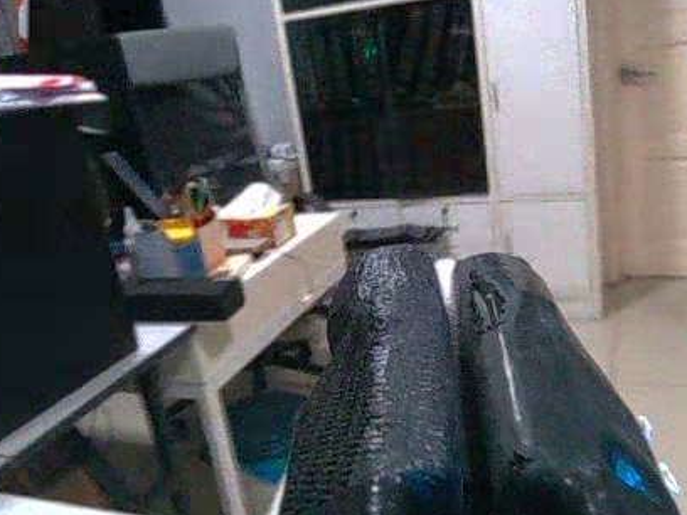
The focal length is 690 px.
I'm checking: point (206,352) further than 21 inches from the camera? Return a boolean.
True
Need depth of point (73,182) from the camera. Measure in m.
0.92
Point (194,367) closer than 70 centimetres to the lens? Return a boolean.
False
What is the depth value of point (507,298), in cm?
8
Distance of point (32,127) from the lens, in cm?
88
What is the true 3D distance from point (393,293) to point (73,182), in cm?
92
